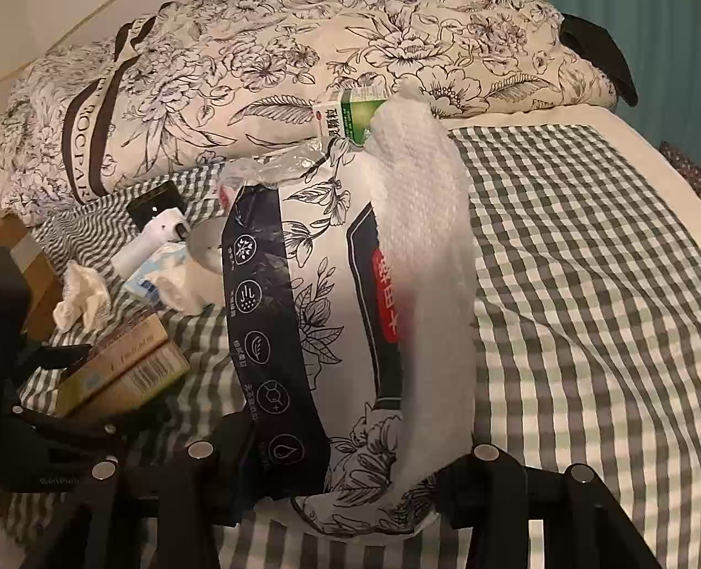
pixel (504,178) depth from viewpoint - 30.7 centimeters
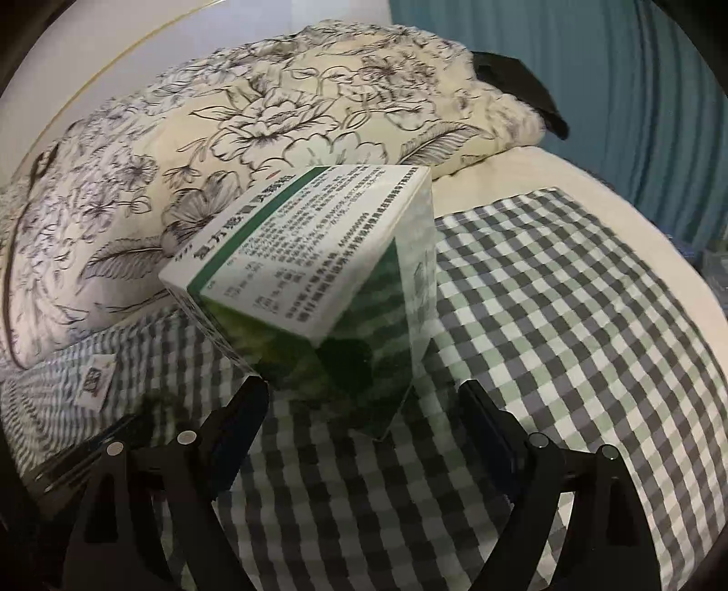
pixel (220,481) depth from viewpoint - 6.3 centimeters
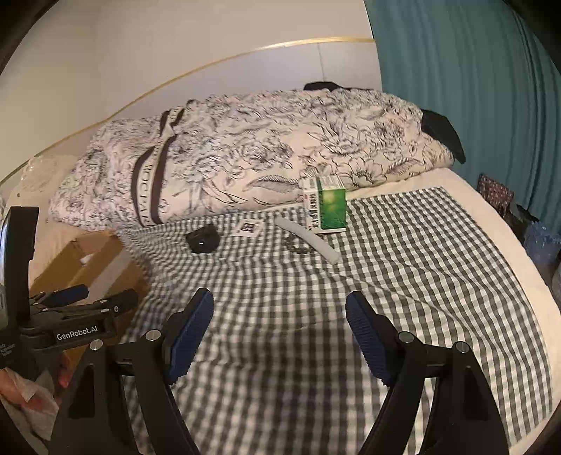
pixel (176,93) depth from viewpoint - 109.4 centimeters
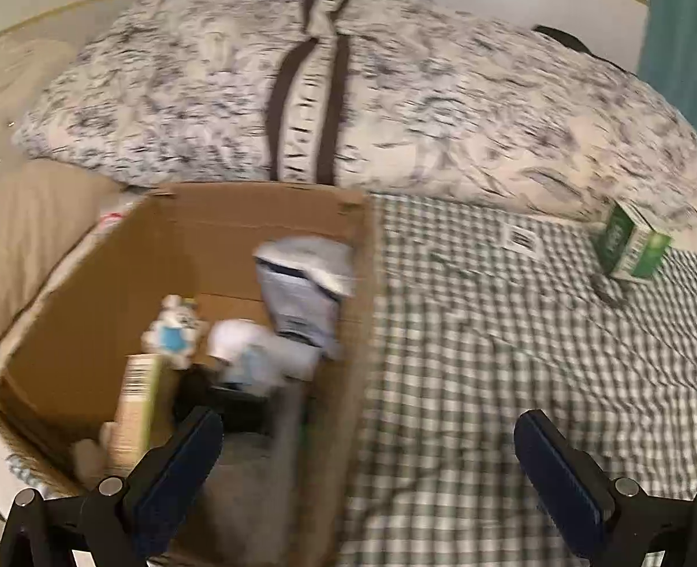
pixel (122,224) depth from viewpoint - 27.3 centimeters
